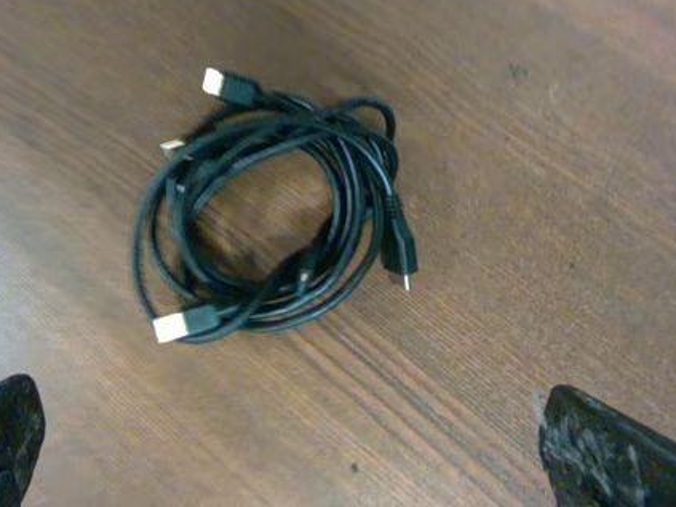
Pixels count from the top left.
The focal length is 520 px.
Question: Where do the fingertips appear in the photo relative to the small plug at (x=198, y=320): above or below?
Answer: below

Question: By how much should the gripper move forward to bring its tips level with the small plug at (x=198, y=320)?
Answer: 6 in

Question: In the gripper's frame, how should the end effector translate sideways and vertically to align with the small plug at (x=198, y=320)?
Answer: 2 in to the left and 3 in down

